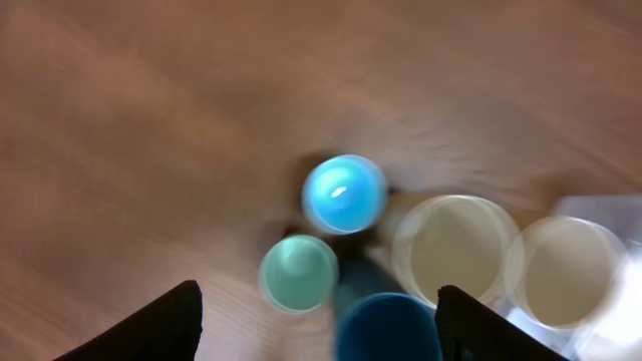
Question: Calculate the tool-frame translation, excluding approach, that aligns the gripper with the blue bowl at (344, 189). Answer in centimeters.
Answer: 2.4 right and 8.9 down

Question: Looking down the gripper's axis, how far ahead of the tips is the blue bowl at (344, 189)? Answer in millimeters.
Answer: 240

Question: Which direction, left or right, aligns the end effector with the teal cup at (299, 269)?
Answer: left

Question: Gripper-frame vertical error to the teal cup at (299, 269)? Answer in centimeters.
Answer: 16.4 down

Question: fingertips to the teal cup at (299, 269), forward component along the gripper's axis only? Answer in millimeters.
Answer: 200

